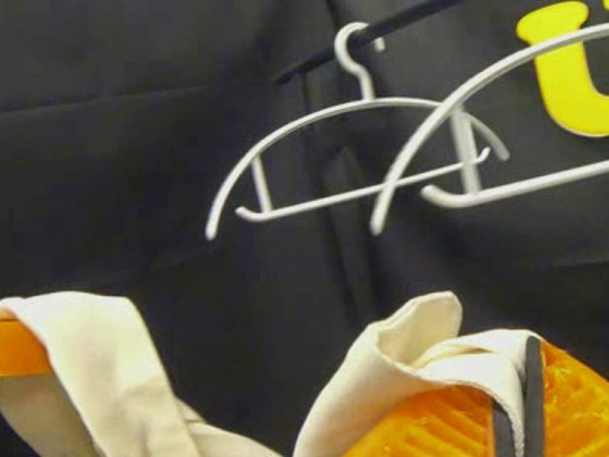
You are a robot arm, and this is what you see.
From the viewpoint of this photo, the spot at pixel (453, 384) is 4.5 inches away.
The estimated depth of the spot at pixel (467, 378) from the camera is 4.4 inches.
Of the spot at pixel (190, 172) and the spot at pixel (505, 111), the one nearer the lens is the spot at pixel (505, 111).
